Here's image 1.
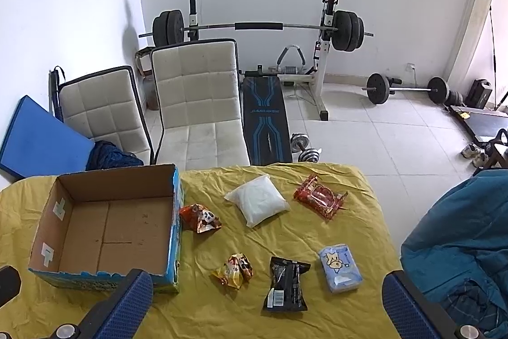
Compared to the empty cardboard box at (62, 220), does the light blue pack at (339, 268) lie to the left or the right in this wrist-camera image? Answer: Right.
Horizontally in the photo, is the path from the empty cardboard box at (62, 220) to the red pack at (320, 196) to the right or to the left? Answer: Right.
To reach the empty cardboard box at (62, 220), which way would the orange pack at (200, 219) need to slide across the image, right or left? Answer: Left.
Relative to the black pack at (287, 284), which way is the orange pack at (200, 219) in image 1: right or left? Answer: Left.
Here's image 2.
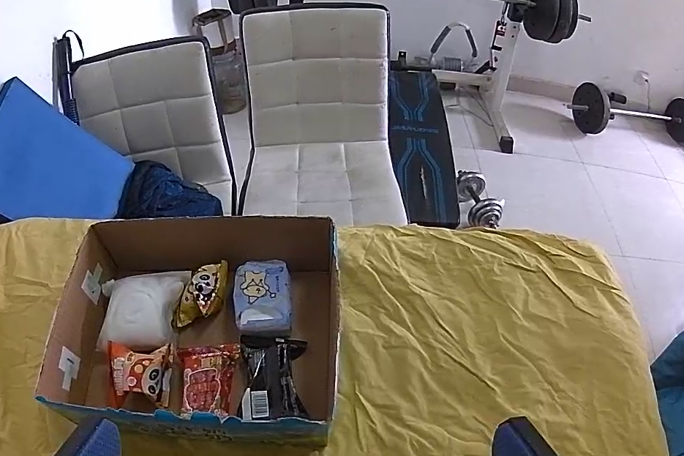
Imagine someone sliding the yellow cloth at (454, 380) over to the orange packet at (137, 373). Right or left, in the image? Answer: Left.
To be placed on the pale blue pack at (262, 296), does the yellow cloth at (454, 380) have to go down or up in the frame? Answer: Up.
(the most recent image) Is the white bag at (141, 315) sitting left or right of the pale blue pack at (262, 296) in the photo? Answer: Left.
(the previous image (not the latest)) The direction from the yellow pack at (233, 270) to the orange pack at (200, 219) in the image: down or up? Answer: Up.
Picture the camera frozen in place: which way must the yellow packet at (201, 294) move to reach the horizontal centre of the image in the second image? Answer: Right.
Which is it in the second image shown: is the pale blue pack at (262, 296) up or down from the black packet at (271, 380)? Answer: Up.
